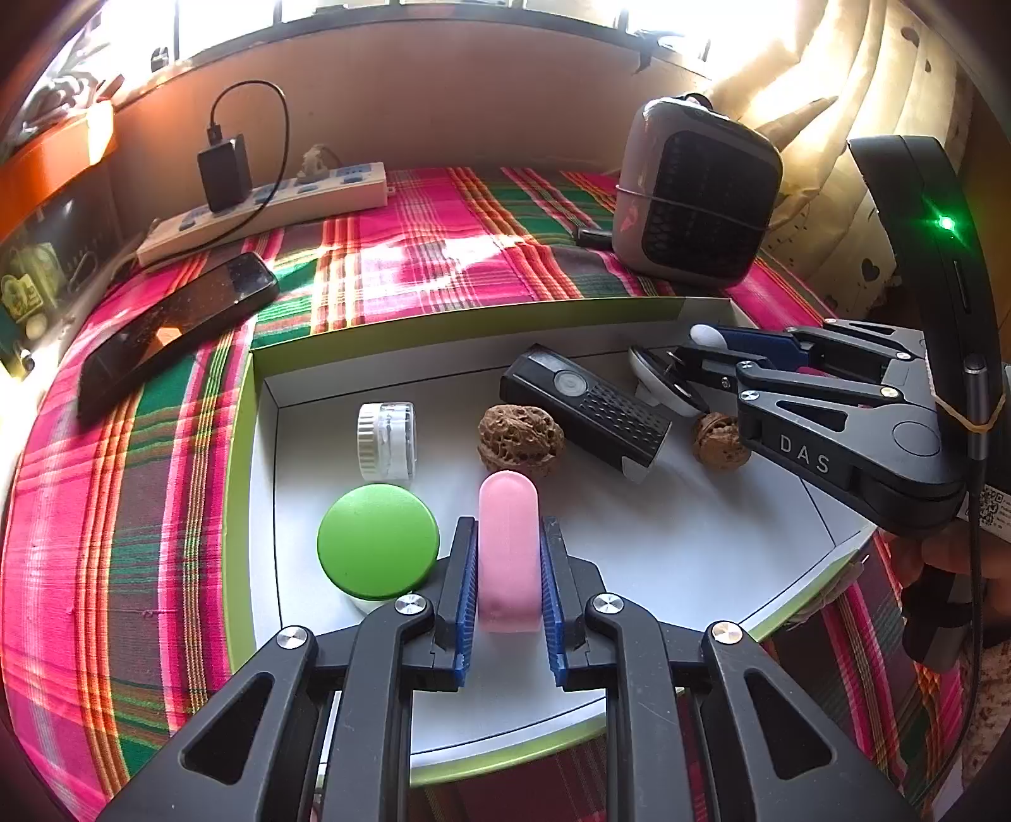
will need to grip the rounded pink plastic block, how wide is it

0.7 inches

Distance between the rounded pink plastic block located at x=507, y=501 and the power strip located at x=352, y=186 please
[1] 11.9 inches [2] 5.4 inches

1

